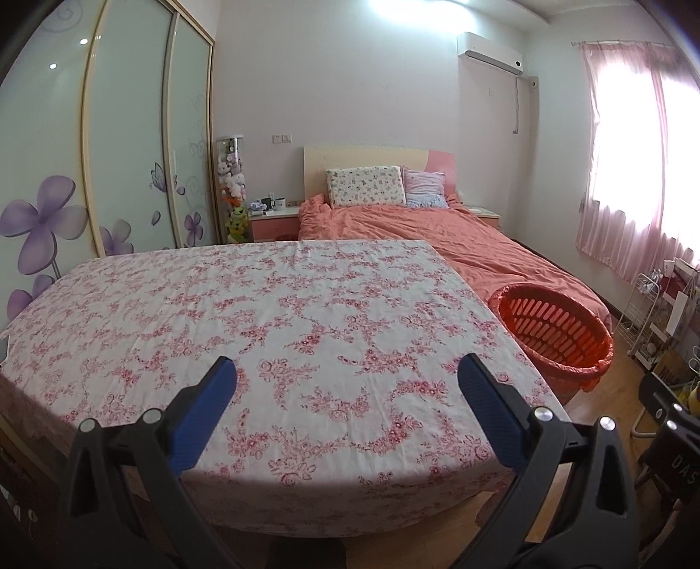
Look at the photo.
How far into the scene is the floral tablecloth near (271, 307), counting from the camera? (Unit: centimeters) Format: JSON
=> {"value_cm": 40.5}
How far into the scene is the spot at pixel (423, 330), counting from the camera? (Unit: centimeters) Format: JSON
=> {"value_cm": 36.0}
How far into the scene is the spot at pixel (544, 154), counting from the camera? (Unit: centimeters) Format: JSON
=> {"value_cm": 219.7}
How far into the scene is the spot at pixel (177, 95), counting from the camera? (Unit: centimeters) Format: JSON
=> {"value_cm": 122.4}
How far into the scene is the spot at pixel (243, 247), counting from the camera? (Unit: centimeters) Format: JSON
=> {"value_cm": 64.1}
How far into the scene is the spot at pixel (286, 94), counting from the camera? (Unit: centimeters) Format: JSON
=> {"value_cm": 192.3}
